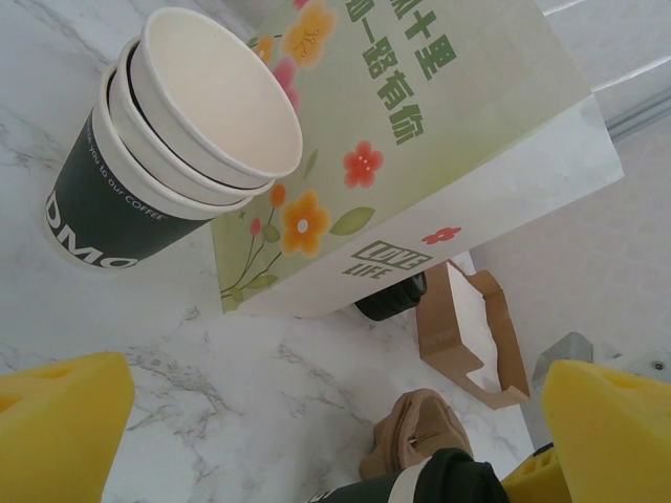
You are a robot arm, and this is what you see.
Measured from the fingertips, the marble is 22.6cm away.
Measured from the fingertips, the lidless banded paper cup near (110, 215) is 15.8cm away.
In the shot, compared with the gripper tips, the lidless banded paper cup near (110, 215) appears higher.
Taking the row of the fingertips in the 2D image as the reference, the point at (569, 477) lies below it.
